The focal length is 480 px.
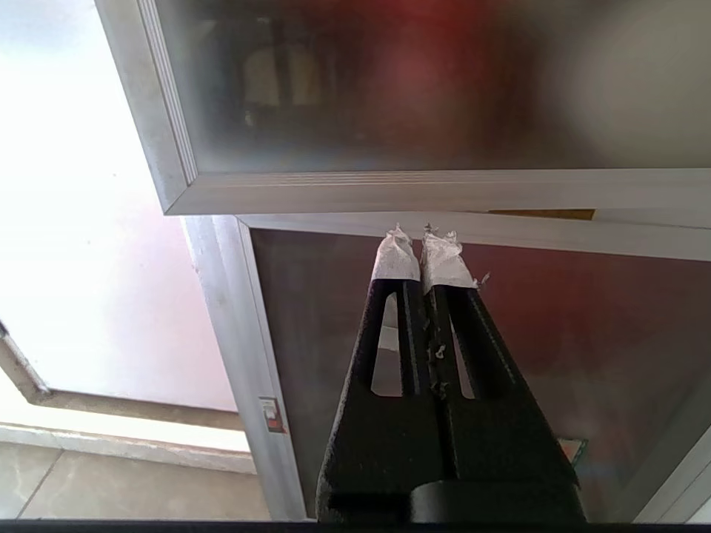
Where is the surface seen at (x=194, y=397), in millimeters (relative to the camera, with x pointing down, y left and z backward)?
(298, 368, -1103)

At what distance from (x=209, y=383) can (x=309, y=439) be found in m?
0.423

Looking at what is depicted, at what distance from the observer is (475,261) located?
17.94 inches

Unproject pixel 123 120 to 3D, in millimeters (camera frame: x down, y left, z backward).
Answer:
(-204, 324, -678)

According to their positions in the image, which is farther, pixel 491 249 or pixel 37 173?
pixel 37 173

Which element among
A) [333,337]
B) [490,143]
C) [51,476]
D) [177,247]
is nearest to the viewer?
[490,143]

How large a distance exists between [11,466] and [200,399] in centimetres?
57.2

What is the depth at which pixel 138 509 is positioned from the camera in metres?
1.152

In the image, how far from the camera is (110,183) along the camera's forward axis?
0.751m

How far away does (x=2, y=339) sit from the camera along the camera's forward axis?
1067 millimetres

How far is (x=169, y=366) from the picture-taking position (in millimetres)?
1038

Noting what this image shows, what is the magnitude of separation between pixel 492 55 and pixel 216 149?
0.245 metres

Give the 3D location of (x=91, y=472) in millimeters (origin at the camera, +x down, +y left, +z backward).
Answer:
(518, 663, -1218)

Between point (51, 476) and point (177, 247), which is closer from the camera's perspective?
point (177, 247)

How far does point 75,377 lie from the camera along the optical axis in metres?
1.129

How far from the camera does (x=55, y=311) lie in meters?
0.976

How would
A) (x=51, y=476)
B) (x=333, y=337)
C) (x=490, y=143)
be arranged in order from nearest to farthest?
(x=490, y=143) < (x=333, y=337) < (x=51, y=476)

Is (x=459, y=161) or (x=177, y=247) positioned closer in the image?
(x=459, y=161)

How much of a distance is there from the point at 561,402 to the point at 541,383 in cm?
4.5

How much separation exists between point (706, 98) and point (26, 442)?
5.149ft

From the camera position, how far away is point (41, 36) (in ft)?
2.032

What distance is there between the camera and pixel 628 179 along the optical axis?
0.381m

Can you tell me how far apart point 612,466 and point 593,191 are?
452mm
